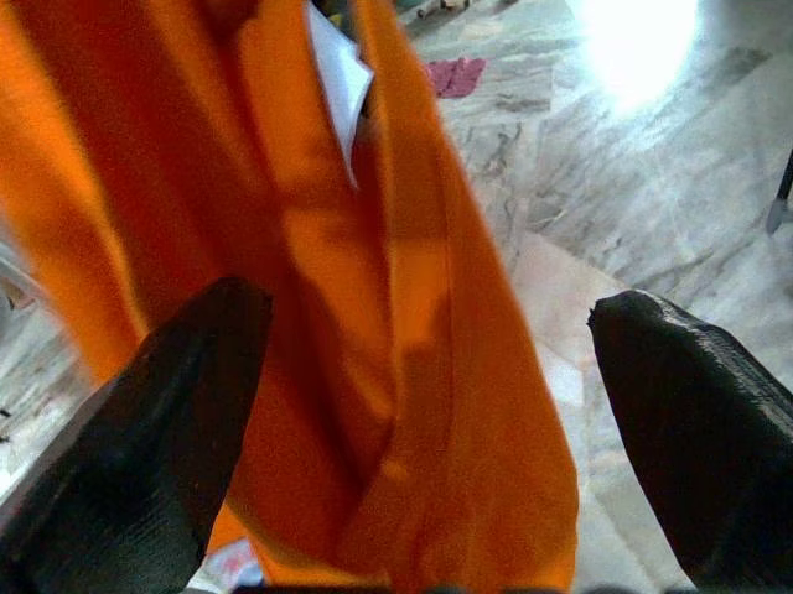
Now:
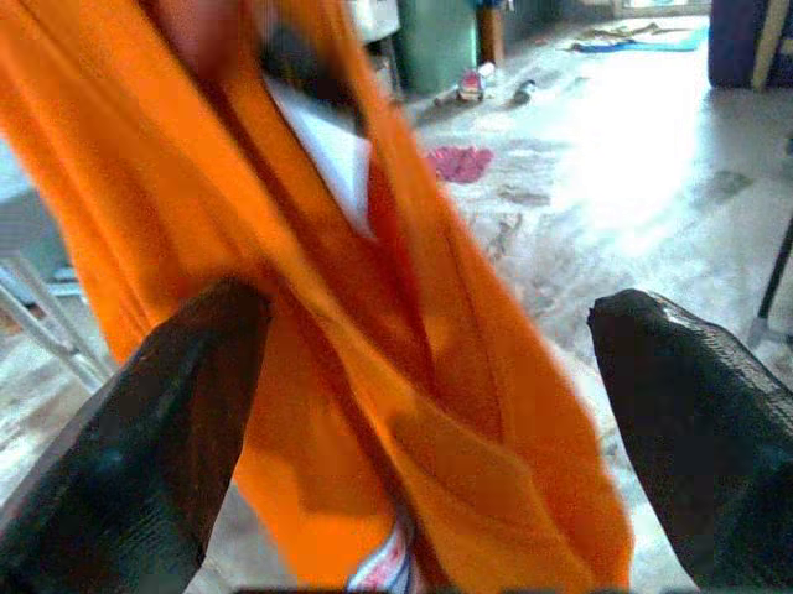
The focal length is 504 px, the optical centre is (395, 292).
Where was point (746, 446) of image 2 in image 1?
on the gripper
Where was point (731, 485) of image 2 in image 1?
on the gripper
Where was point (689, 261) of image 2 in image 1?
[702, 151]
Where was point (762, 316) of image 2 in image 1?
[781, 197]
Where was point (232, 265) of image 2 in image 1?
moved
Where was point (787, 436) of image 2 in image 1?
on the gripper
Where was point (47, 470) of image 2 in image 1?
on the gripper
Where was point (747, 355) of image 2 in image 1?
on the gripper
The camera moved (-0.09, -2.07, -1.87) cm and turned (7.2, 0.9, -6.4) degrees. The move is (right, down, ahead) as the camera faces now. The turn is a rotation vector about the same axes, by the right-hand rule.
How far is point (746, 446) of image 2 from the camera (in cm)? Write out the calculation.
In image 1: it moves with the camera, so can't triangulate
Depth by eye ≈ 6.0 cm
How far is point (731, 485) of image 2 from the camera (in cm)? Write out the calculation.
In image 1: it moves with the camera, so can't triangulate
Depth by eye ≈ 6.3 cm
